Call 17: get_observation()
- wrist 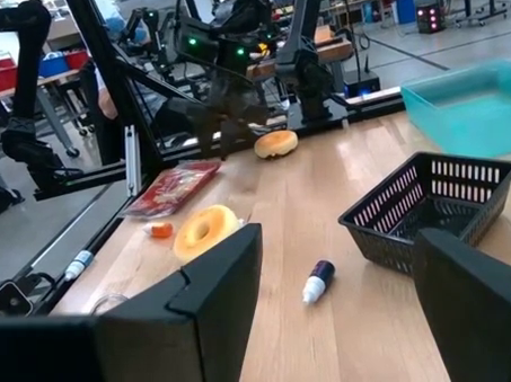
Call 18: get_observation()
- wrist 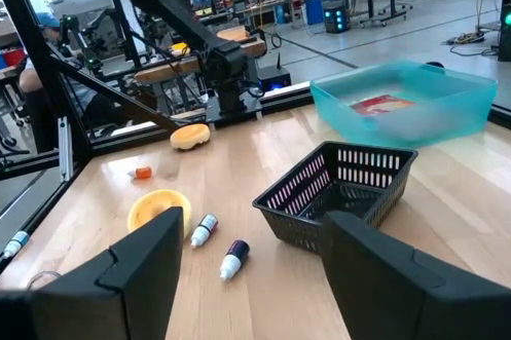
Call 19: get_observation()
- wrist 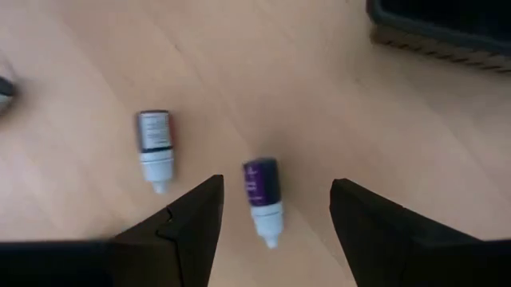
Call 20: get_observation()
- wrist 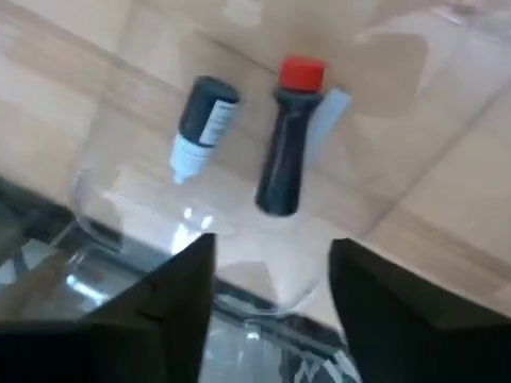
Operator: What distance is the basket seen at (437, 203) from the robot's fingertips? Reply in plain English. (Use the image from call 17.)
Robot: roughly 33.6 cm
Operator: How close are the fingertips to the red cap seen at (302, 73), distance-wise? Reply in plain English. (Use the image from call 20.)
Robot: Around 6.4 cm, I'd say.
